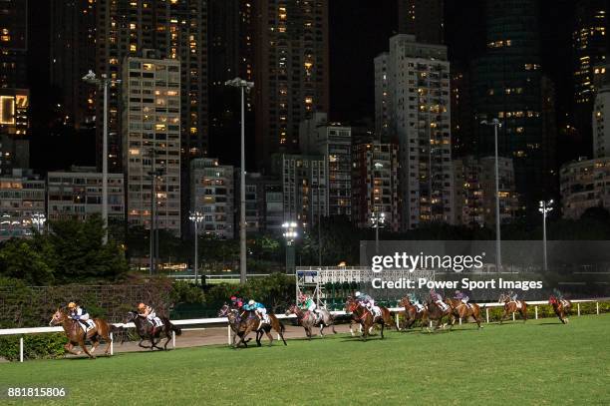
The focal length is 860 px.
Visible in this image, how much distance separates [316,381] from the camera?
49.1ft

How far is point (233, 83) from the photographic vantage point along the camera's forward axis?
129 feet

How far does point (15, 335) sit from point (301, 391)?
12782 millimetres

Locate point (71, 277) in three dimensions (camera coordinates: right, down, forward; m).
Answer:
(-8.00, 2.56, 29.55)

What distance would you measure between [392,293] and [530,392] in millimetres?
26876

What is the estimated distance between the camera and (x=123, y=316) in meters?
29.0

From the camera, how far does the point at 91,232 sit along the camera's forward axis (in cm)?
3023

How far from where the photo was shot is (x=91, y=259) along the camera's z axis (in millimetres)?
29812

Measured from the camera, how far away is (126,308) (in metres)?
29.1

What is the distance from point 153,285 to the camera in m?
30.0

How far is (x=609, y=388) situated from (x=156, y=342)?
14966 mm

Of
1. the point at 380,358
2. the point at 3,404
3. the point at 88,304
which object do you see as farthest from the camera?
the point at 88,304

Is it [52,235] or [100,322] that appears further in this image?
[52,235]

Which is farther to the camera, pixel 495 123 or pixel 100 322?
pixel 495 123

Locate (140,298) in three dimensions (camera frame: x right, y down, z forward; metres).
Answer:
(-5.66, 3.28, 29.61)

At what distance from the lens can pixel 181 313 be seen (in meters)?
35.6

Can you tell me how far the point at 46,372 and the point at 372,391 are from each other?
796cm

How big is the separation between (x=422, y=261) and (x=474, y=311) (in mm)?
11484

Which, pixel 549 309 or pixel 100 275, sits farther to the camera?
pixel 549 309

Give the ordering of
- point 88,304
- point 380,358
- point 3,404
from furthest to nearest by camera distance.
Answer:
point 88,304
point 380,358
point 3,404

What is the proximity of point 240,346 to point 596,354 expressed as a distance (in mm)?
10518

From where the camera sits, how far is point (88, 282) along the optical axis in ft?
95.6

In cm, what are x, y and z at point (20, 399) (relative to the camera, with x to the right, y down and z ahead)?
(-444, 306, 1346)
